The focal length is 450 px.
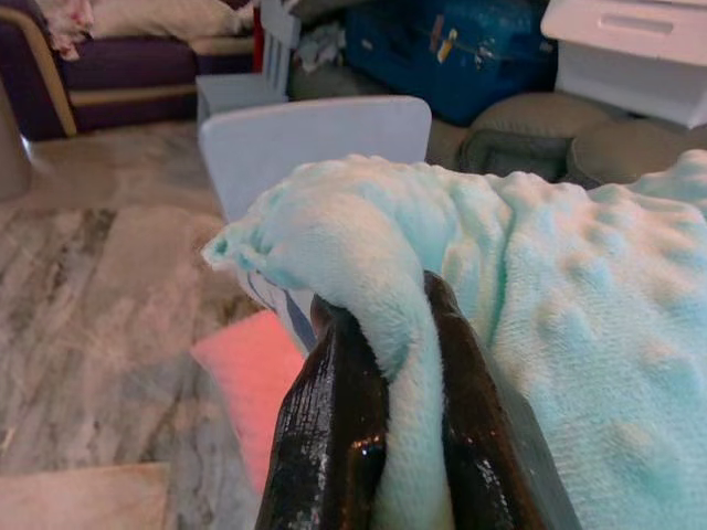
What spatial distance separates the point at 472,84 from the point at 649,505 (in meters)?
1.06

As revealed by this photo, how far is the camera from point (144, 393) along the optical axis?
0.98 meters

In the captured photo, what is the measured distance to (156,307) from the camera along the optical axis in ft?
3.85

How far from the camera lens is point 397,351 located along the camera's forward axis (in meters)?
0.07

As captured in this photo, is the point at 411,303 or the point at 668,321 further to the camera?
the point at 668,321

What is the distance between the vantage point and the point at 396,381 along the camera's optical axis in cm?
6.5

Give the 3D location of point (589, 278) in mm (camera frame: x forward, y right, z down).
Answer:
(104, 54, 3)

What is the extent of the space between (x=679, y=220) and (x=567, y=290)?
51 millimetres

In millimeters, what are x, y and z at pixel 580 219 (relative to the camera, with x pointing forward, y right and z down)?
(130, 65, -13)

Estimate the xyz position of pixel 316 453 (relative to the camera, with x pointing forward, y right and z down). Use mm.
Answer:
(57, -5, 24)

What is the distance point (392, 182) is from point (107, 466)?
38.83 inches

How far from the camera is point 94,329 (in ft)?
3.60

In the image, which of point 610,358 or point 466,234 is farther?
point 466,234

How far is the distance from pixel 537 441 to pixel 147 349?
3.774ft

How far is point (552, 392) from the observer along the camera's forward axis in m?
0.09

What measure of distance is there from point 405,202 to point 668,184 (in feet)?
0.34

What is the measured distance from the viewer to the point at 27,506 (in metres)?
0.81

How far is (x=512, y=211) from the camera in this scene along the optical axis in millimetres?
131

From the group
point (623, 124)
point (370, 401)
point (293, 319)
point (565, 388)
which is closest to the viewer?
point (370, 401)

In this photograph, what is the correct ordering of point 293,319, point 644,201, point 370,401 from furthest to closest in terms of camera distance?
point 644,201 → point 293,319 → point 370,401

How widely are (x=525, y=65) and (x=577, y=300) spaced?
106.1 centimetres

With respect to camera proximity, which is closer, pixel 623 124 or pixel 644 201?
pixel 644 201

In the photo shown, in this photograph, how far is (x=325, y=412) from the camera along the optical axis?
0.06 m
